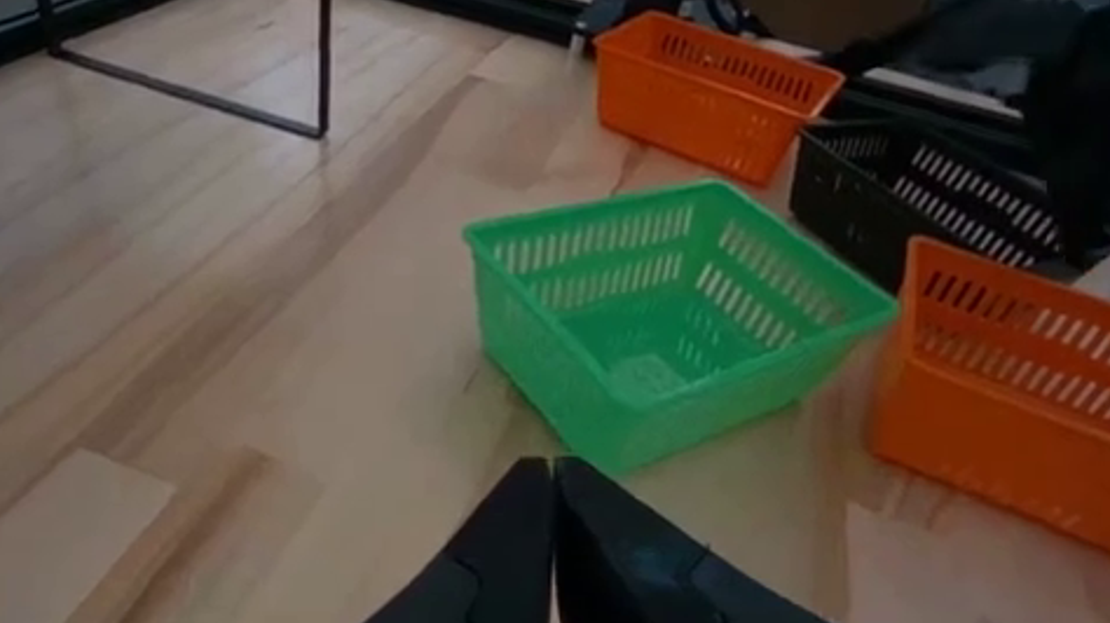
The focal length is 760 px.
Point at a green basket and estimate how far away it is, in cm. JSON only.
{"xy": [675, 315], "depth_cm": 38.9}
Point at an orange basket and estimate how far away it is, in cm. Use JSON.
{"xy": [1008, 366], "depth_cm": 37.6}
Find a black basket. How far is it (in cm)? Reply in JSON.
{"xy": [862, 197], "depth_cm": 44.3}
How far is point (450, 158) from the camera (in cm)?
48.6
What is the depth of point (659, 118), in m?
0.531
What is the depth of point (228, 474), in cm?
27.7
